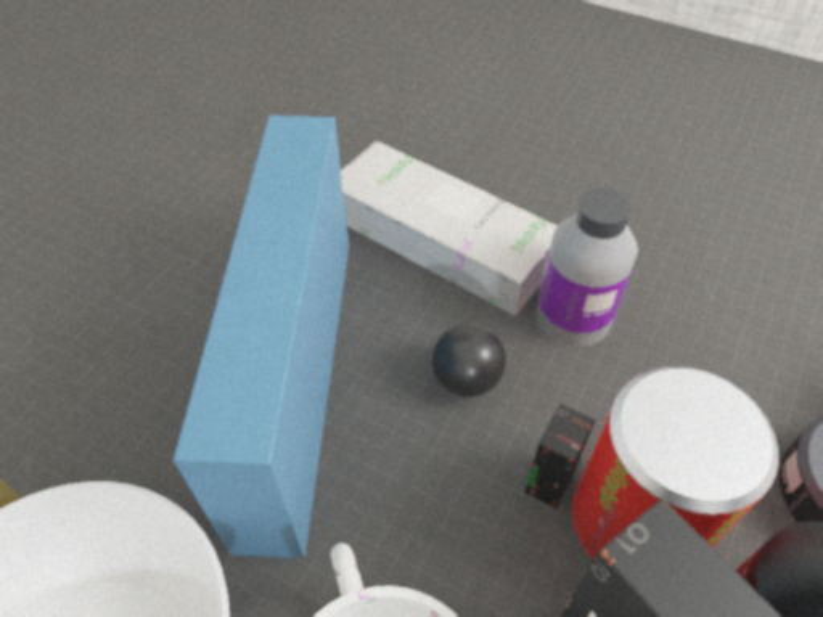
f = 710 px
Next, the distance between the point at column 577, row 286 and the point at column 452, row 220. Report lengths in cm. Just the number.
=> 11.2
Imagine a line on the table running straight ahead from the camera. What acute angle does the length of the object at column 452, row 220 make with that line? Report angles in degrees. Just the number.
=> 54
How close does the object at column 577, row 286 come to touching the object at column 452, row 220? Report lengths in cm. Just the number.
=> 0.7
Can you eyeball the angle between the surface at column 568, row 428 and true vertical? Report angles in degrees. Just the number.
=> 90
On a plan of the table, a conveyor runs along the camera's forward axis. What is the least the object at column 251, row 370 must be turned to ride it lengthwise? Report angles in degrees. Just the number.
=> 3
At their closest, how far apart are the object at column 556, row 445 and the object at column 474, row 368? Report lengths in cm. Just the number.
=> 4.7
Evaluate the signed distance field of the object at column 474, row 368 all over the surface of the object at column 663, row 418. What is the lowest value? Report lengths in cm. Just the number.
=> 7.3
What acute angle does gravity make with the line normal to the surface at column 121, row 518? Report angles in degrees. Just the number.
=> 64
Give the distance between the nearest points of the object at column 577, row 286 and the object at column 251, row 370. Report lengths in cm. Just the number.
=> 13.9
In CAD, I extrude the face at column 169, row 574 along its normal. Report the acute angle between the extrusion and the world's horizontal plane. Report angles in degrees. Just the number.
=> 38
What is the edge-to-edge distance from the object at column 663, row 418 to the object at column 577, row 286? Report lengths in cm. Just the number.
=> 8.7
